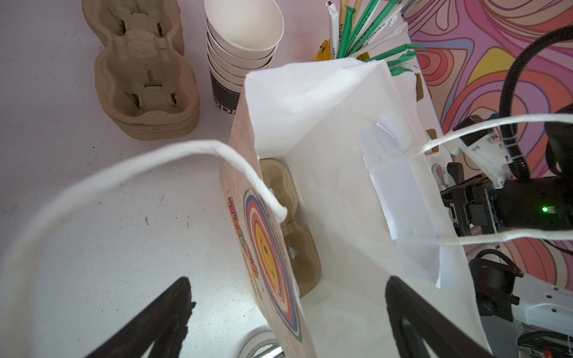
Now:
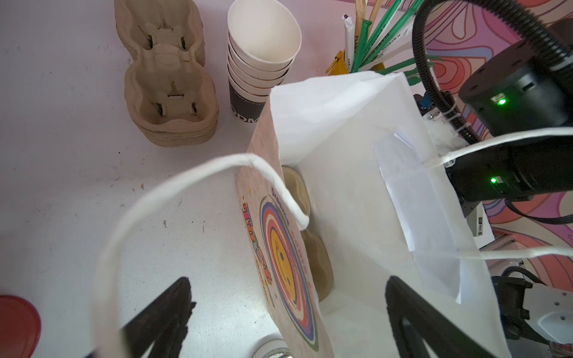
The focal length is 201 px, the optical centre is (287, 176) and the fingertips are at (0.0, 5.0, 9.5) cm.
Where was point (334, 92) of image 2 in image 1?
[315, 79]
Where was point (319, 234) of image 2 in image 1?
[306, 226]
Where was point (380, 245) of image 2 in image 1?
[365, 234]
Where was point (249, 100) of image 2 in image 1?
[232, 91]
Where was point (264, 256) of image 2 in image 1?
[250, 250]
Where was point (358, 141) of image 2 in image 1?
[342, 131]
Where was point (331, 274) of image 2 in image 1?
[318, 265]
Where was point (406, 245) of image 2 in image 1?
[389, 234]
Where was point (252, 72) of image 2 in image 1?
[233, 60]
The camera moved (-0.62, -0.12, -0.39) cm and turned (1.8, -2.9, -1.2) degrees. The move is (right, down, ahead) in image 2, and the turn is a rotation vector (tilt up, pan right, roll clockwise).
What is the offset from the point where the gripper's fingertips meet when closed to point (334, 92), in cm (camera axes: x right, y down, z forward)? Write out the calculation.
Same point in image 1: (315, 79)
Lens distortion: small
Corrected for the turn = (315, 79) rotated by (-1.8, 2.9, 1.2) degrees = (327, 87)
Parallax in x = 327 − 334 = -7 px, too small to triangulate
Depth by eye ≈ 14.4 cm
Right of the camera ≈ 3.4 cm
Down from the camera ≈ -5.7 cm
Offset = (right, down, depth) − fingertips = (3.4, -5.7, 14.4) − (0.0, 5.0, 9.5) = (3.4, -10.7, 4.9) cm
Is that point where the fingertips would close? no
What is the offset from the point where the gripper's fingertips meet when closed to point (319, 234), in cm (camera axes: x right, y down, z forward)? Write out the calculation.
Same point in image 1: (306, 226)
Lens distortion: small
Corrected for the turn = (306, 226) rotated by (-1.8, 2.9, 1.2) degrees = (315, 234)
Parallax in x = 315 − 319 = -4 px, too small to triangulate
Depth by eye ≈ 34.7 cm
Right of the camera ≈ 5.5 cm
Down from the camera ≈ 9.4 cm
Offset = (right, down, depth) − fingertips = (5.5, 9.4, 34.7) − (0.0, 5.0, 9.5) = (5.5, 4.4, 25.2) cm
Is that point where the fingertips would close? no
